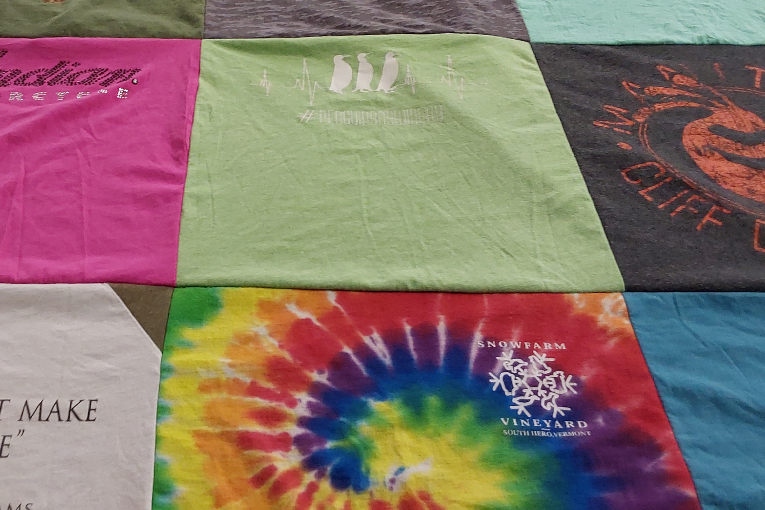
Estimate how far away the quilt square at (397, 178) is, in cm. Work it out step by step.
Edge pixels: (175, 278), (622, 278)
True span ≈ 46.2 cm
Apparent span = 622 − 175 = 447 px
Focal length ≈ 870 px
Distance = focal length × true span ÷ apparent span = 870 × 46.2 ÷ 447 = 89.9 cm
